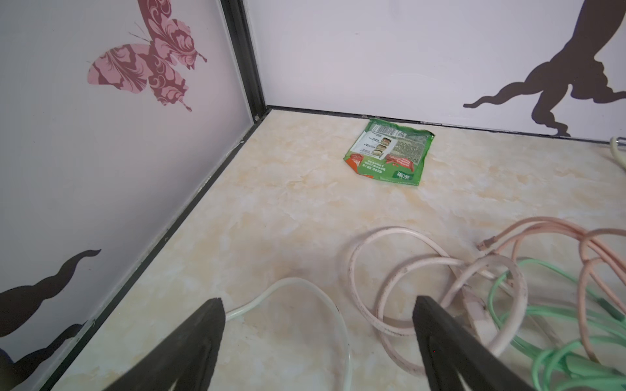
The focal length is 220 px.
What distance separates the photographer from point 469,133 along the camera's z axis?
41.7cm

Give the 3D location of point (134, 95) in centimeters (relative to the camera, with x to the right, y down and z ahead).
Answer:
(-24.7, -11.4, 29.5)

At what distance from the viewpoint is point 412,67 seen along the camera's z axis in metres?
0.425

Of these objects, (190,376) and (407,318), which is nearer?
(190,376)

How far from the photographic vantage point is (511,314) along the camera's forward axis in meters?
0.155

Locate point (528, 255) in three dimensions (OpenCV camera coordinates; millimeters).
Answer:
(250, 77, 257)

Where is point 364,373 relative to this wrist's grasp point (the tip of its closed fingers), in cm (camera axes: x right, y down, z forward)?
(4.4, 10.6, 10.1)

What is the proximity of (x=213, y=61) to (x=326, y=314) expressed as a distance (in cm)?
44.5

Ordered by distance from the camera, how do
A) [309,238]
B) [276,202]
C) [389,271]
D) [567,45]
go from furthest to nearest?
[567,45] > [276,202] > [309,238] > [389,271]

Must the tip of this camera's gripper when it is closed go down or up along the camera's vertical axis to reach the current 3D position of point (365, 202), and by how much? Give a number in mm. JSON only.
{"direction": "up", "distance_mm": 28}

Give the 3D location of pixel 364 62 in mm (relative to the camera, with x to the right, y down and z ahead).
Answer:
(97, -233, 440)

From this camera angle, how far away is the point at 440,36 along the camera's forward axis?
384 mm

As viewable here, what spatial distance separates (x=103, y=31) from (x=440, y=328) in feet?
1.322

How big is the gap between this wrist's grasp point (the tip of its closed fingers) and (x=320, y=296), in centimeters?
15.7

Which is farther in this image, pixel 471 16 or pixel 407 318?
pixel 471 16

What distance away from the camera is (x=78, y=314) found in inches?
10.72

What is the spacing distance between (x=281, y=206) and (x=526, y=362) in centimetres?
29.7

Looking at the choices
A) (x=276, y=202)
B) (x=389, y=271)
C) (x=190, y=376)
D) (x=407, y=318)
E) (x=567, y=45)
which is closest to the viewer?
(x=190, y=376)

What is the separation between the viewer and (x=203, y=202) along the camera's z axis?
338 mm

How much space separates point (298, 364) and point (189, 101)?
15.66 inches

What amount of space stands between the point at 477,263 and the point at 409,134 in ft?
0.812

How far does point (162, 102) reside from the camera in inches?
13.17

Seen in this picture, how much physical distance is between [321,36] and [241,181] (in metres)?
0.306

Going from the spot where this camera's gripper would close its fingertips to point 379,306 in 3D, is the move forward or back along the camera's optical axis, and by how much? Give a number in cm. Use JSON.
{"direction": "forward", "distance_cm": 13.1}

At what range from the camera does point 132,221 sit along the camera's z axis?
1.043 ft

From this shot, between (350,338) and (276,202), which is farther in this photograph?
(276,202)

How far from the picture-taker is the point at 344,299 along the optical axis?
236 millimetres
